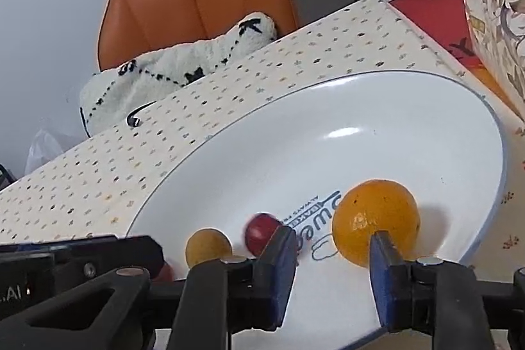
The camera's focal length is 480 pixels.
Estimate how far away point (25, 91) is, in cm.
161.5
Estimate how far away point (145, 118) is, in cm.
52.9
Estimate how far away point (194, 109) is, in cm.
48.3
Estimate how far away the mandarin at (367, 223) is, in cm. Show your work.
Actual size ≈ 3.9 cm
Edge pixels: (331, 230), (419, 213)
Apparent size = √((419 - 331)² + (230 - 213)²) = 90 px
Distance = focal length · actual size / apparent size = 480 · 3.9 / 90 = 20.8 cm
